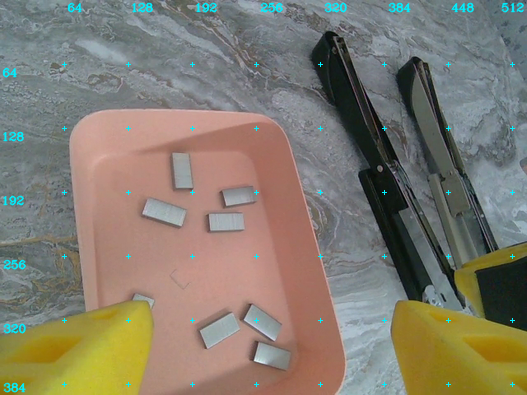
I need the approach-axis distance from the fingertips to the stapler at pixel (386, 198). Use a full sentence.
Only counting the approach direction, the stapler at pixel (386, 198) is forward of the fingertip plane by 19.4 cm.
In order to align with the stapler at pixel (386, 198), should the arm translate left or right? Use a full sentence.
In this image, the stapler at pixel (386, 198) sits on the gripper's right.
